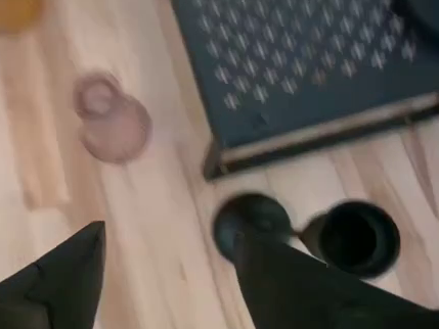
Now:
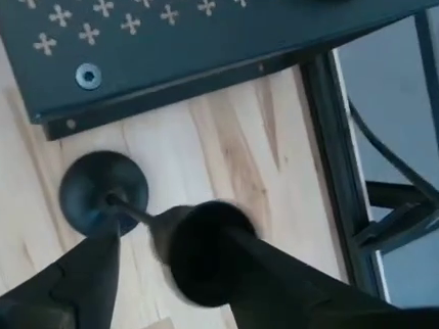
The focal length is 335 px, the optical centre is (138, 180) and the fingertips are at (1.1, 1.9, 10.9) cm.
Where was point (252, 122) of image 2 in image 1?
[400, 171]
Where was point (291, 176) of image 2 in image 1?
out of view
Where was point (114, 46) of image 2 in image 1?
[278, 101]
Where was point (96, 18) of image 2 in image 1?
[266, 85]
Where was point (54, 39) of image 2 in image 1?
[237, 96]
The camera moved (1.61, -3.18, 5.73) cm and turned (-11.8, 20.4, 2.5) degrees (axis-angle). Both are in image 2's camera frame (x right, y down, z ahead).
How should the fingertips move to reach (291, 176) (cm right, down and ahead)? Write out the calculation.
Same point in image 1: out of view, so can't triangulate
Estimated depth ≈ 30.2 cm
Right of the camera = (x − centre x) × depth ÷ focal length = (291 − 138) × 30.2 ÷ 335 = 13.8 cm
Down from the camera = (y − centre y) × depth ÷ focal length = (176 − 180) × 30.2 ÷ 335 = -0.4 cm
Offset = (right, down, depth) − fingertips = (13.8, -0.4, 30.2) − (1.1, 1.9, 10.9) = (12.7, -2.3, 19.3) cm
Would closing now pinch that exact spot? no
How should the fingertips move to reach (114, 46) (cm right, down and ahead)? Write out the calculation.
Same point in image 1: (278, 101)
Lens distortion: small
Corrected for the turn = (278, 101) rotated by (11.8, -20.4, -2.5) degrees = (151, 29)
Shift in x = 151 − 114 = 37 px
Pixels from centre = 151 − 138 = 13 px
Depth = (focal length × move right − pixels from centre × move ahead) ÷ shift = (335 × 1.61 − 13 × 5.73) ÷ 37 = (539.35 − 74.49) ÷ 37 = 464.86 ÷ 37 = 12.6 cm
Right of the camera = (x − centre x) × depth ÷ focal length = (114 − 138) × 12.6 ÷ 335 = -0.9 cm
Down from the camera = (y − centre y) × depth ÷ focal length = (46 − 180) × 12.6 ÷ 335 = -5.0 cm
Offset = (right, down, depth) − fingertips = (-0.9, -5.0, 12.6) − (1.1, 1.9, 10.9) = (-2.0, -6.9, 1.7) cm
Would closing now pinch that exact spot? no
